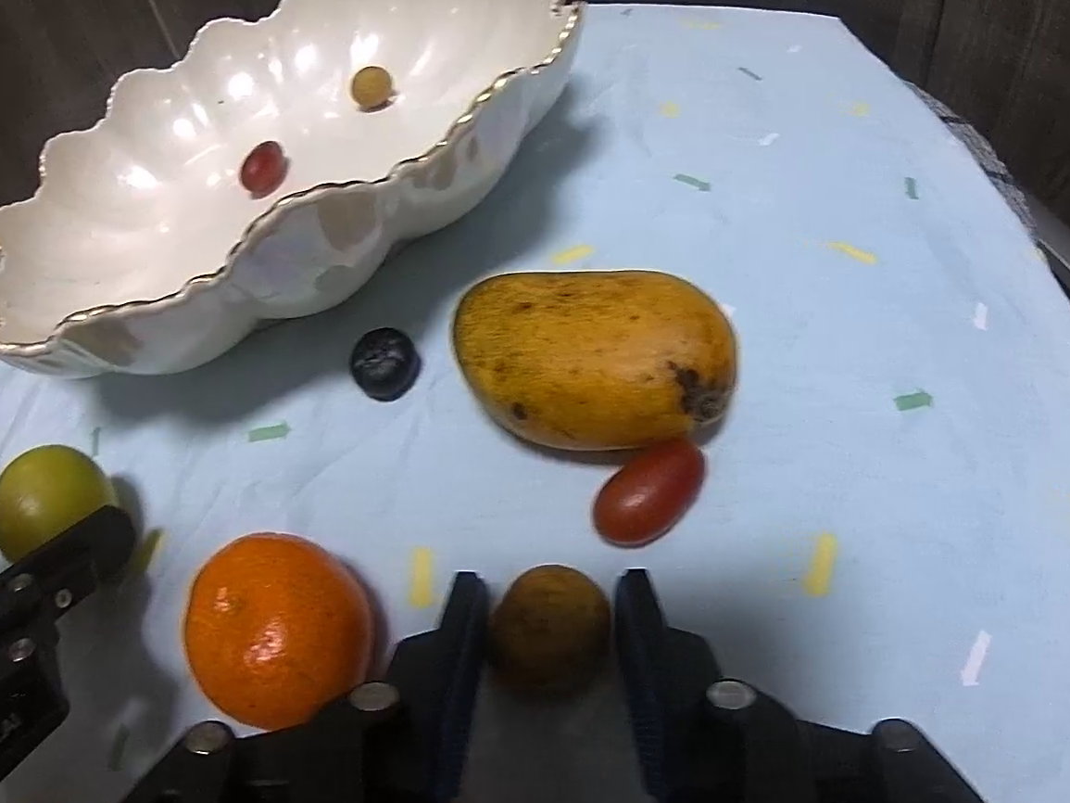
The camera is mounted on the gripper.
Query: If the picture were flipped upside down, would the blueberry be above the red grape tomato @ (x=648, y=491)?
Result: no
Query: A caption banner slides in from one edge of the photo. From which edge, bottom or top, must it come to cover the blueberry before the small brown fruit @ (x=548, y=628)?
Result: top
